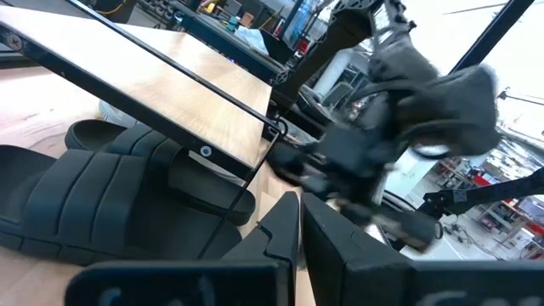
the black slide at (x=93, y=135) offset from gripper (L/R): left: 19.3 cm
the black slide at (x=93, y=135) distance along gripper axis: 16.8 cm
